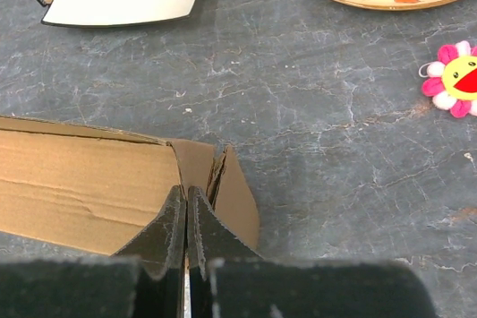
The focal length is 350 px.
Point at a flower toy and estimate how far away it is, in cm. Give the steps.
Position in the image: (454, 82)
Opposite edges: (451, 45), (451, 113)
Apparent size = 113 − 45 = 68 px
Actual size ≈ 6.1 cm
Distance from the camera = focal length × actual size / apparent size = 350 × 6.1 / 68 = 31.4 cm
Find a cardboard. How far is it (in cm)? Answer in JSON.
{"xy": [81, 187], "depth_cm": 18.5}
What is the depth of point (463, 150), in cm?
30.3
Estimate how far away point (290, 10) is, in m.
0.401
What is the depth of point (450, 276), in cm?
27.6
